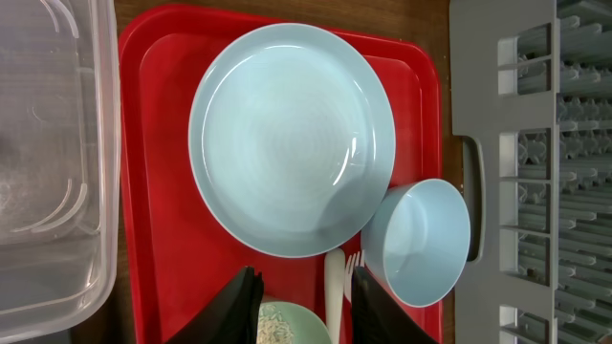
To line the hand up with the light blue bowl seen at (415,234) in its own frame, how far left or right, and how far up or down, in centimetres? The gripper should go 11.9 cm to the right and 13.6 cm down.
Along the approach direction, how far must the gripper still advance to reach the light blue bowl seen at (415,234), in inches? 8.0 in more.
